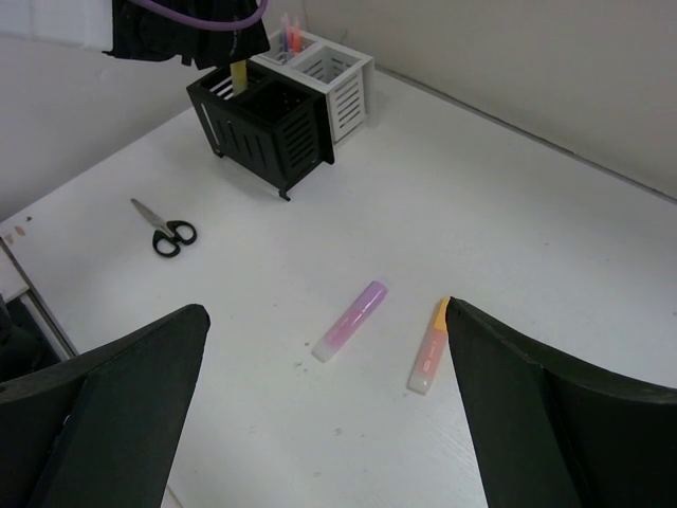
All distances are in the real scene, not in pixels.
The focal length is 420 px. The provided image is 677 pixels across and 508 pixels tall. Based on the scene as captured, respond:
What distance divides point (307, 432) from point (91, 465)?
0.40 metres

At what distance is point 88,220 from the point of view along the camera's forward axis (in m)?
0.66

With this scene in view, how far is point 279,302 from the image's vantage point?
544 mm

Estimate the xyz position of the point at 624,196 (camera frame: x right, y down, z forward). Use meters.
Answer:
(0.405, -0.086, 0.589)

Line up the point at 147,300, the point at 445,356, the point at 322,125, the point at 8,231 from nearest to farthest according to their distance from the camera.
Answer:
the point at 445,356
the point at 147,300
the point at 322,125
the point at 8,231

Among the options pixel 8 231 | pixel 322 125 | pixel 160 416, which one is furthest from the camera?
pixel 8 231

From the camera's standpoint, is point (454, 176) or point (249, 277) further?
point (454, 176)

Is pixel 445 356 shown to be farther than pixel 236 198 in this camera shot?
No

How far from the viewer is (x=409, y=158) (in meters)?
0.67

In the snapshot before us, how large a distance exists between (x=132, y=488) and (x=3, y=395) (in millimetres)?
40

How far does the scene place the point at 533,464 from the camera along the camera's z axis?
3.25 inches

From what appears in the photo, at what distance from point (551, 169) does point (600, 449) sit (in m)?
0.66

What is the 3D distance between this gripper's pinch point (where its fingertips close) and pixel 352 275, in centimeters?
40.7

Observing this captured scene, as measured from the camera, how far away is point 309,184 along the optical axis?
659 millimetres

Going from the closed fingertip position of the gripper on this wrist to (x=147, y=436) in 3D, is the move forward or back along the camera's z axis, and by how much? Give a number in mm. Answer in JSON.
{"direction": "back", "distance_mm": 45}

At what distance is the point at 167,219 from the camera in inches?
25.39

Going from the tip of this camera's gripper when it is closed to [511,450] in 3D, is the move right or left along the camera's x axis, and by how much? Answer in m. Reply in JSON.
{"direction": "right", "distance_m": 0.044}

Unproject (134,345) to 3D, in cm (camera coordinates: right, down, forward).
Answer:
(-5.0, 2.2, 10.2)

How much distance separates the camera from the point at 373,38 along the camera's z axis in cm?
82.5

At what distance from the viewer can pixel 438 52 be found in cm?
73.3

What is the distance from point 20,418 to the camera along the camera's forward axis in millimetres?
64

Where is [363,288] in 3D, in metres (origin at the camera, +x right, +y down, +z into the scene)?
(0.030, 0.041, 0.544)

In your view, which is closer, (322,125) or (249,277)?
(249,277)

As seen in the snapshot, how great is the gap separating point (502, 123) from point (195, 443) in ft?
2.19

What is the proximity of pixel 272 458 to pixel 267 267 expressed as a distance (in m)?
0.24

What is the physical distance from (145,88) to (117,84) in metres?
0.05

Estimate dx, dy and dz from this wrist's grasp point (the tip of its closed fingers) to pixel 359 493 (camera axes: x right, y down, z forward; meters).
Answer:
(0.024, 0.215, 0.262)
